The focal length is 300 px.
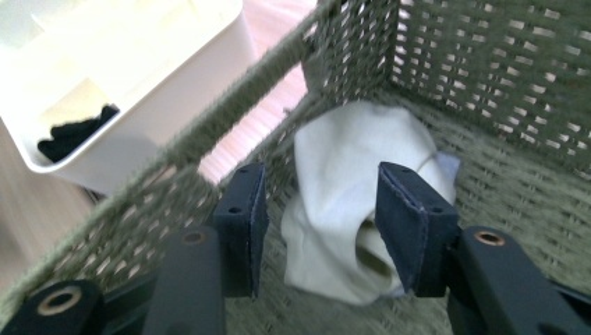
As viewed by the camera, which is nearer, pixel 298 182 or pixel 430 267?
pixel 430 267

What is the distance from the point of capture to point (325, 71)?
0.18 meters

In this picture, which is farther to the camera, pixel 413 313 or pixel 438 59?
pixel 438 59

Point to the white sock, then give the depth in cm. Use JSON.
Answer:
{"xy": [349, 210], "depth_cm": 15.3}

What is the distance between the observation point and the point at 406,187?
0.08 meters

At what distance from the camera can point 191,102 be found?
24.5 centimetres

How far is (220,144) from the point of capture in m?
0.27

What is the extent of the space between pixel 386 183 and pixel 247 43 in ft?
0.67

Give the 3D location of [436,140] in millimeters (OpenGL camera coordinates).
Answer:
(106, 20, -224)

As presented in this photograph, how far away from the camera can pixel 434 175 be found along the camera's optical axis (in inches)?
6.36

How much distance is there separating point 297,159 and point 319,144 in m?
0.02

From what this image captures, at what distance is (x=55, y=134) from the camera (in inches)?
8.51

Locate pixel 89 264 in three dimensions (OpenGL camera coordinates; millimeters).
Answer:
(-89, -42, -130)

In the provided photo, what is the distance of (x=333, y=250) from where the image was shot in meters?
0.16

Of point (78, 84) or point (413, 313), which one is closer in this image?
point (413, 313)

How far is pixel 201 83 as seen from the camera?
24.0 centimetres

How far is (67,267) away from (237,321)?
0.11 m

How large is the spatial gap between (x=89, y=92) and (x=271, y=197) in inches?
8.43
